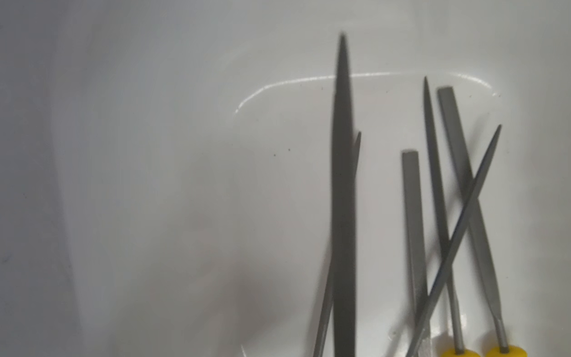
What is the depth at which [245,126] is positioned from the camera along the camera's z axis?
13.6 centimetres

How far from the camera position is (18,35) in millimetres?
146

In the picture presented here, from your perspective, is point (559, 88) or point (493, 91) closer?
point (559, 88)

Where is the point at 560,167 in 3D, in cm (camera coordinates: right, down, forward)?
(12.2, -0.5, 12.3)

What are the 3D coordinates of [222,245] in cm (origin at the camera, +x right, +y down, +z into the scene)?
(-2.7, 2.8, 13.6)

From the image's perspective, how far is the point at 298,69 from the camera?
0.137 metres

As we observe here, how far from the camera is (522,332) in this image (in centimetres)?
13.5

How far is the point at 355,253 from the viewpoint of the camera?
0.449ft

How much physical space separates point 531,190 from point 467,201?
0.031m

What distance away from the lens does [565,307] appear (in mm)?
125

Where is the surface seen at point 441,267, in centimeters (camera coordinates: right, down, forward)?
(7.5, 4.0, 13.5)

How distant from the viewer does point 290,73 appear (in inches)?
5.38

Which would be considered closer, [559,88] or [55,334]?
[559,88]

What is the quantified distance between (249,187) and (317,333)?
0.230 feet

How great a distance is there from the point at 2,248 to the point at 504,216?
8.79 inches

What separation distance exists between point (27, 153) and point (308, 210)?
0.119m

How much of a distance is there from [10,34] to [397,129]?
0.548 ft

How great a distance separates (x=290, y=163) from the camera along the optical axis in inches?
5.42

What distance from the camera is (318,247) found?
0.137m

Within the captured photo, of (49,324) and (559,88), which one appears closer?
(559,88)

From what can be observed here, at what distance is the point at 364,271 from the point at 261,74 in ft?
0.307
